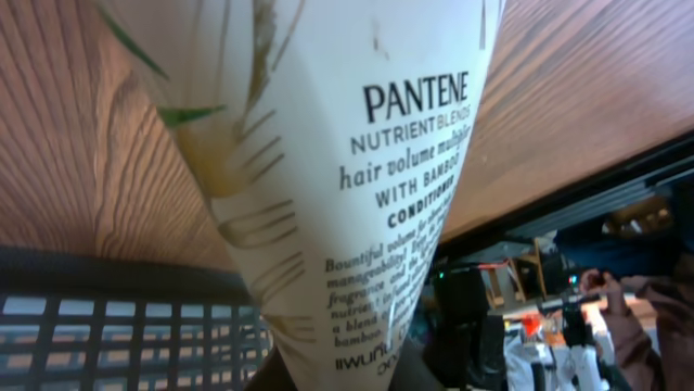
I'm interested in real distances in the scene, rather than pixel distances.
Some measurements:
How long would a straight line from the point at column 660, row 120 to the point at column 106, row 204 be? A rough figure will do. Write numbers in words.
forty-one centimetres
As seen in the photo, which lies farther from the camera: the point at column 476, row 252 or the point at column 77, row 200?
the point at column 476, row 252
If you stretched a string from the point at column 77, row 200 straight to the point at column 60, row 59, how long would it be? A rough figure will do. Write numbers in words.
fourteen centimetres
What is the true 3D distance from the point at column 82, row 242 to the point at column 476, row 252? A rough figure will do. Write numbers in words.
forty centimetres
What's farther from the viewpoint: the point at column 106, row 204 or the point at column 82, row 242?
the point at column 82, row 242
